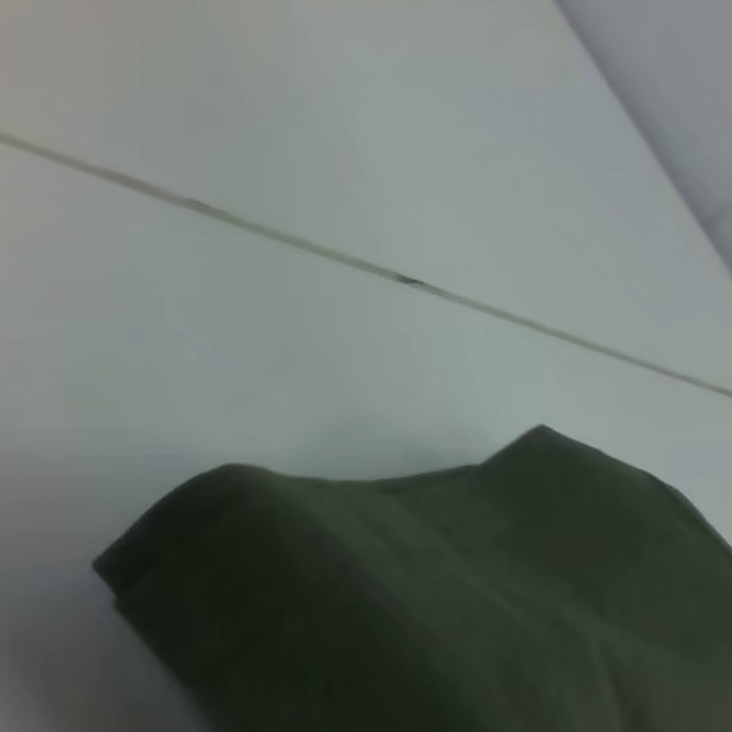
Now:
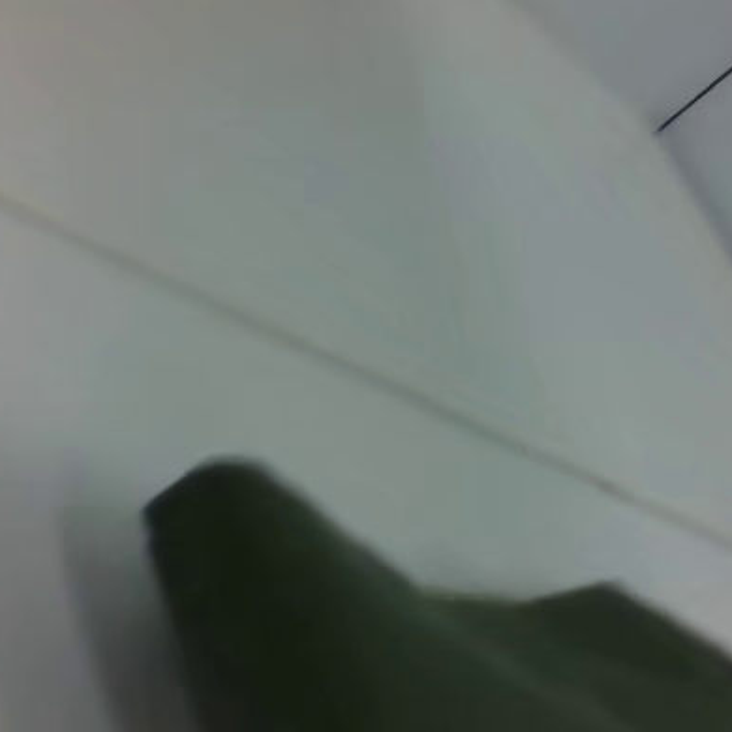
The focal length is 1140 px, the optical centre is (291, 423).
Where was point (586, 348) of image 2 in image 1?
[384, 124]
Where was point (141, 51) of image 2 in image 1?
out of view
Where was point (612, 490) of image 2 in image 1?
[407, 288]
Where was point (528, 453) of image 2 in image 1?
[290, 248]
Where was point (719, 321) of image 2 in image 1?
[561, 97]
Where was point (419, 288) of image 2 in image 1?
[140, 47]
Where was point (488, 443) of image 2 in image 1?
[231, 238]
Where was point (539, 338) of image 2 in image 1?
[318, 112]
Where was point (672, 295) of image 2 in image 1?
[504, 67]
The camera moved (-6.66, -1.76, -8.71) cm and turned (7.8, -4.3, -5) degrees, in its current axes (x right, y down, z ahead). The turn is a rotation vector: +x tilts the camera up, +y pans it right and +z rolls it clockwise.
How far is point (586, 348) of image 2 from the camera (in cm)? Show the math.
Same point in image 1: (384, 124)
Lens distortion: small
With the camera's turn undone = (384, 124) rotated by (-7.8, 4.3, 5) degrees = (486, 296)
Disparity in x = 486 - 586 = -100 px
Pixels from centre = 486 - 291 = 195 px
Depth = (focal length * move right - pixels from centre * move ahead) / disparity = (1140 * (-6.66) - 195 * (-8.71)) / (-100) = (-7592.4 - (-1698.45)) / (-100) = -5893.95 / (-100) = 58.9 cm
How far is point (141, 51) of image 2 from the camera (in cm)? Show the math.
Same point in image 1: out of view, so can't triangulate
Depth by eye ~ 42.9 cm
